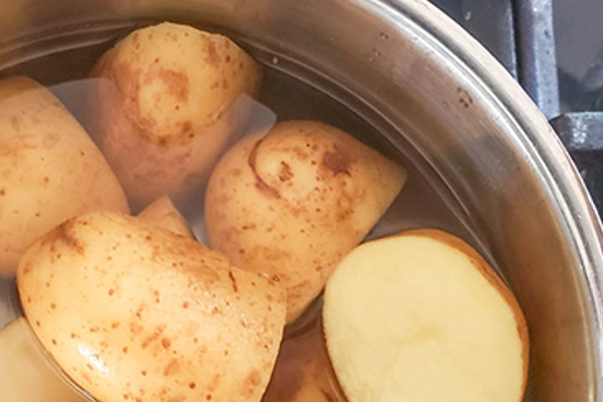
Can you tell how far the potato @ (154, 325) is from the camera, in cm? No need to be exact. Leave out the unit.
35

